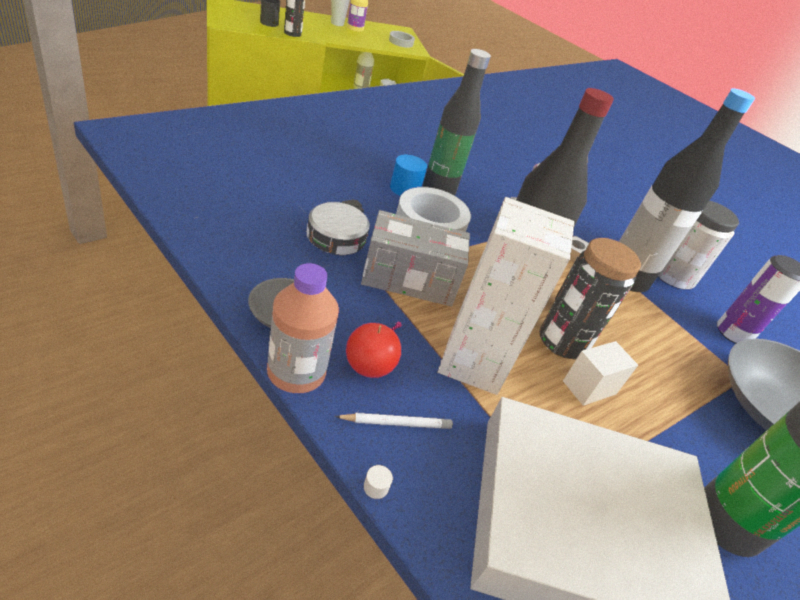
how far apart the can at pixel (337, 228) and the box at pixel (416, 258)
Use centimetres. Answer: 13.1 centimetres.
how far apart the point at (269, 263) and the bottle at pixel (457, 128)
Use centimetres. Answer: 36.3 centimetres.
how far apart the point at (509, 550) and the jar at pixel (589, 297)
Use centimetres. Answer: 30.9 centimetres.
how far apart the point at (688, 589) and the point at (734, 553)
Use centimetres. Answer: 12.9 centimetres.
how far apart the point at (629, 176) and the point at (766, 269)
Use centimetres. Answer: 46.4 centimetres.
